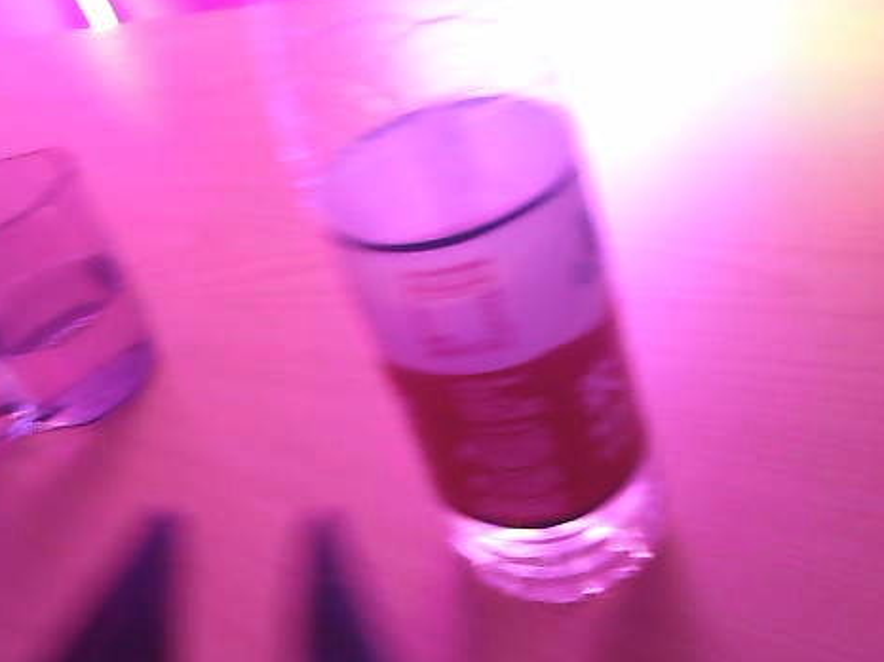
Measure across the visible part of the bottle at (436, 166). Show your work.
Physical size ≈ 5.7 cm
Opposite edges: (307, 197), (571, 134)
Apparent size = √((571 − 307)² + (197 − 134)²) = 271 px
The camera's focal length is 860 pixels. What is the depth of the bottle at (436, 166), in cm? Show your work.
Depth = focal length × physical size ÷ apparent size = 860 × 5.7 ÷ 271 = 18.1 cm
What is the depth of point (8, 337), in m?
0.340
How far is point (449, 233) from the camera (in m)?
0.175
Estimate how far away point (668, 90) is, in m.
0.463
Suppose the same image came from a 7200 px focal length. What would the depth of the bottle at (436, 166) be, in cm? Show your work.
Depth = focal length × physical size ÷ apparent size = 7200 × 5.7 ÷ 271 = 151.4 cm
